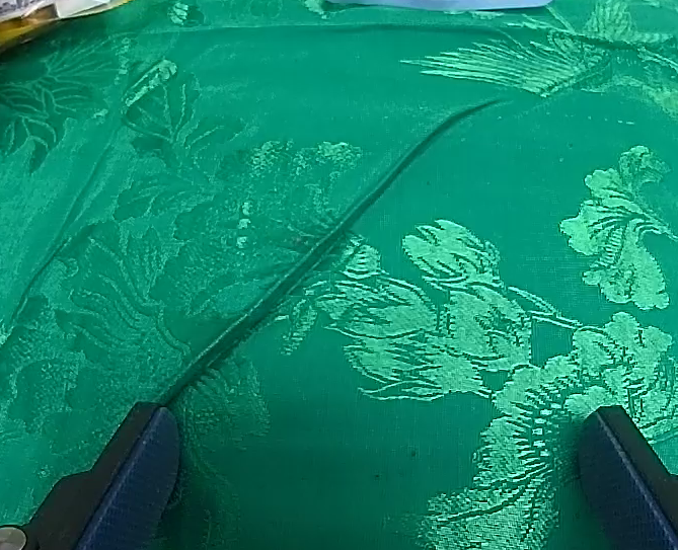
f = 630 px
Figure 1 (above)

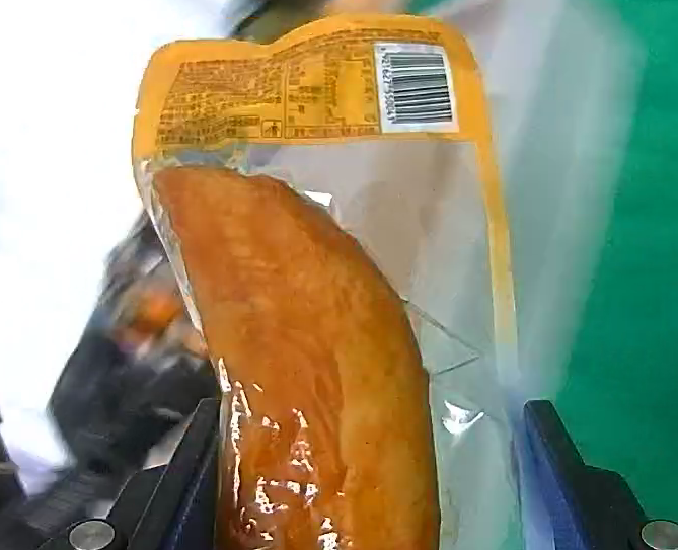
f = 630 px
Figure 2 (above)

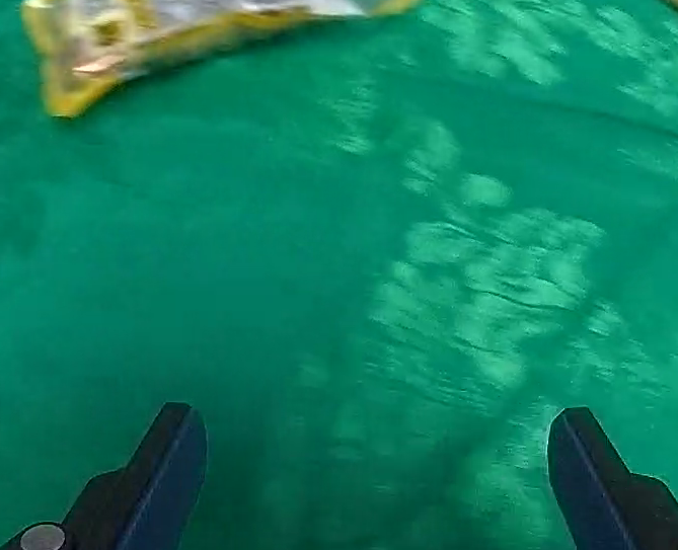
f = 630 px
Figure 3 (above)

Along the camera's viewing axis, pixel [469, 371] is 0.170 meters out.
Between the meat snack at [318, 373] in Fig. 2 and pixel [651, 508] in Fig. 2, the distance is 0.260 meters.
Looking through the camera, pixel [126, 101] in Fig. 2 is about 2.862 meters away.
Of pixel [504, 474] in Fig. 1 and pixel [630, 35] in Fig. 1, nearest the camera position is pixel [504, 474] in Fig. 1.
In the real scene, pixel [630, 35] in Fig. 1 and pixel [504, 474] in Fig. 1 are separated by 0.170 meters, point to point.
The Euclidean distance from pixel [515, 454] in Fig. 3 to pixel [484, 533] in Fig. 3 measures 0.023 meters.
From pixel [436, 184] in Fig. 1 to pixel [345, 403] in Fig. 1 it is 0.065 meters.
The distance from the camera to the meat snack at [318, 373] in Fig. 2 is 0.098 meters.
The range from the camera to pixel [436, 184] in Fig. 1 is 0.160 meters.
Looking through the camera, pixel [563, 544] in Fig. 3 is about 0.143 meters away.
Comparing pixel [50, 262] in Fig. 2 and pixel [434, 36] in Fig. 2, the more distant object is pixel [50, 262] in Fig. 2.
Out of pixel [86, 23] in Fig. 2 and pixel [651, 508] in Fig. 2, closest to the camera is pixel [651, 508] in Fig. 2.
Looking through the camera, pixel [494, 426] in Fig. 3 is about 0.161 meters away.
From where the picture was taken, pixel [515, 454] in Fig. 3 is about 0.157 meters away.
